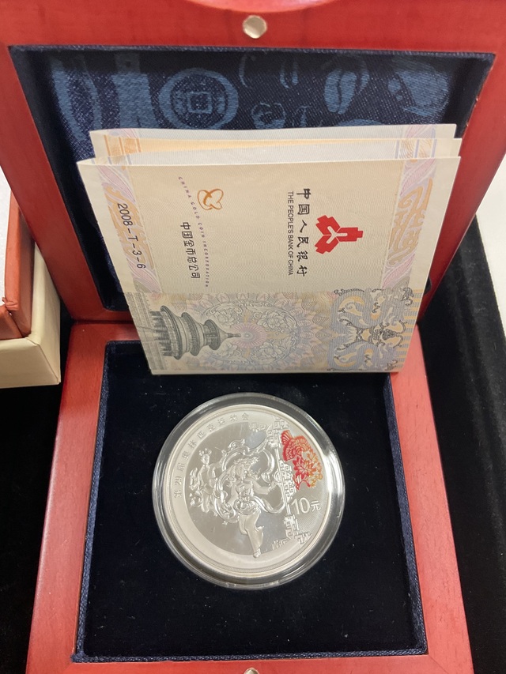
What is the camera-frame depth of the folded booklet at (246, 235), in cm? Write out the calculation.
Edges: (77, 165), (458, 163)
Physical span across the view ≈ 8.6 cm
Span in pixels = √((458 − 77)² + (165 − 163)²) = 381 px
Focal length ≈ 570 px
Distance = focal length × physical span / span in pixels = 570 × 8.6 / 381 = 12.9 cm
